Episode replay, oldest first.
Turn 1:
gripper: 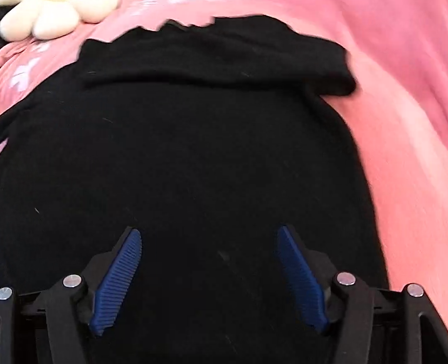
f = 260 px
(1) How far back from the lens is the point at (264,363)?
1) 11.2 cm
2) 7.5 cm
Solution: 1)
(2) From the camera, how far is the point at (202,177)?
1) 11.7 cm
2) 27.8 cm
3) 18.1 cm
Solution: 3)
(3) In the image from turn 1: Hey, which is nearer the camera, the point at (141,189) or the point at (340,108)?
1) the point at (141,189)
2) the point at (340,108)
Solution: 1)
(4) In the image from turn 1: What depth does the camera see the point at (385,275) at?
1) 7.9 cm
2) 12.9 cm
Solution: 2)
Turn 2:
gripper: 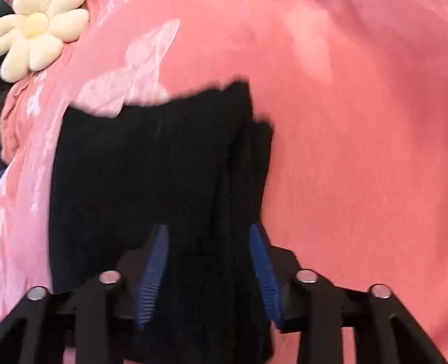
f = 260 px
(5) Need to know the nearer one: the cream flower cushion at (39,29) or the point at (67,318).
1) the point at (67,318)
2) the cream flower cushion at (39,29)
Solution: 1)
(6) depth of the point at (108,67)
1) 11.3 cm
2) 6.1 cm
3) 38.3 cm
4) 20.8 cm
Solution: 3)
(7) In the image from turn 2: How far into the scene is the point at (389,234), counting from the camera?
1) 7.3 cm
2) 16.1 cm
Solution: 2)
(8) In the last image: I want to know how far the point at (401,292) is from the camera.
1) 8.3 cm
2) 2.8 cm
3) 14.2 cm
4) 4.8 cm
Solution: 3)
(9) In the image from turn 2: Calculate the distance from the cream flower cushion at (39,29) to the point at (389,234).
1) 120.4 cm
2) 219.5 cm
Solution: 1)
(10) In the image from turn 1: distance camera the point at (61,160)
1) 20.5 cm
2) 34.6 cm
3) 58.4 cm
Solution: 1)
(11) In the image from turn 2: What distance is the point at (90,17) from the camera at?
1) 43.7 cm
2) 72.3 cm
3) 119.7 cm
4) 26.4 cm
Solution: 2)
